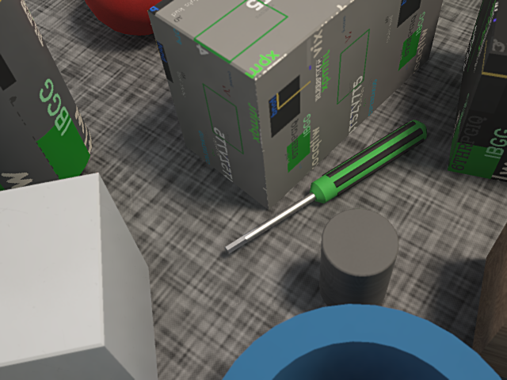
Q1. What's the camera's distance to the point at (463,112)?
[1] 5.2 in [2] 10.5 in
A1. [2]

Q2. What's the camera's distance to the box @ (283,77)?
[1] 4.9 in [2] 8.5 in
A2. [2]

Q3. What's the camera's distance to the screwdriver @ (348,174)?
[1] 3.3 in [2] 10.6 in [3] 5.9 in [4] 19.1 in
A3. [2]

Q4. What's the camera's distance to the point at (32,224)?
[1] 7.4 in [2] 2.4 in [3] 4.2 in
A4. [1]

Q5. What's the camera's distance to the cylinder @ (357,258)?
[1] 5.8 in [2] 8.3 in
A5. [2]

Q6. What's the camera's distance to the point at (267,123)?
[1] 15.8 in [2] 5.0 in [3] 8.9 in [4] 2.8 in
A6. [3]

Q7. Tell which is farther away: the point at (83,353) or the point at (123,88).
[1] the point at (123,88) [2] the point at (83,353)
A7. [1]

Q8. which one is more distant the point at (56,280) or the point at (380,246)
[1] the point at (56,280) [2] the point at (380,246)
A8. [2]

